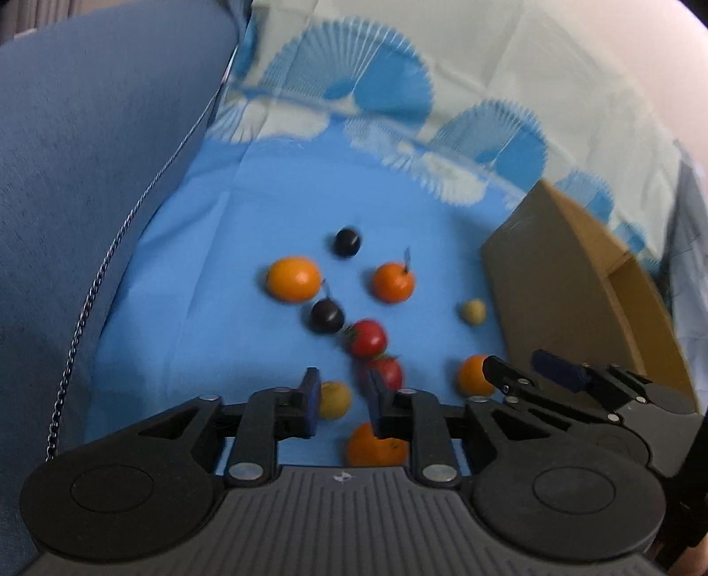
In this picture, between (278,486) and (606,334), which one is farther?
(606,334)

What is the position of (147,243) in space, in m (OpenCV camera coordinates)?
(-0.168, -0.045, 0.242)

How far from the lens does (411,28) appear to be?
1.227 feet

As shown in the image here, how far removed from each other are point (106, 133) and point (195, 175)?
174 millimetres

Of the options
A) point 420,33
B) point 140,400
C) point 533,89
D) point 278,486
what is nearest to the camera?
point 278,486

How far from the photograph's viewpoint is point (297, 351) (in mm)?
238

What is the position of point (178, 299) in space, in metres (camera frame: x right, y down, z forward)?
(-0.123, 0.002, 0.222)

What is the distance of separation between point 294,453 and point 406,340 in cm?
14.2

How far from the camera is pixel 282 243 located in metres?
0.29

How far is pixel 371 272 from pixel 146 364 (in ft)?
0.71

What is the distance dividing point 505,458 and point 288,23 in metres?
0.52

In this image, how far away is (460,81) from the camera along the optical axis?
437 mm

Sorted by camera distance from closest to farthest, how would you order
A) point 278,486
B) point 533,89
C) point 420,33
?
1. point 278,486
2. point 420,33
3. point 533,89

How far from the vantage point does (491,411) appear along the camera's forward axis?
0.287 ft

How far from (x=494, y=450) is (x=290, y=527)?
5.0cm

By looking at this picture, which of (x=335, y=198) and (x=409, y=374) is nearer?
(x=409, y=374)

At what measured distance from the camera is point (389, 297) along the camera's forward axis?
289 mm

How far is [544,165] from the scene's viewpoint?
0.56 metres

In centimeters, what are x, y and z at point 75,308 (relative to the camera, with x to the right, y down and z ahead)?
(-15.3, 0.7, 14.1)

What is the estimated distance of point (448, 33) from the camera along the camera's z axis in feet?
1.25

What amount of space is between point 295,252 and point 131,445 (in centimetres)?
24.5

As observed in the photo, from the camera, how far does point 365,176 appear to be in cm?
40.0
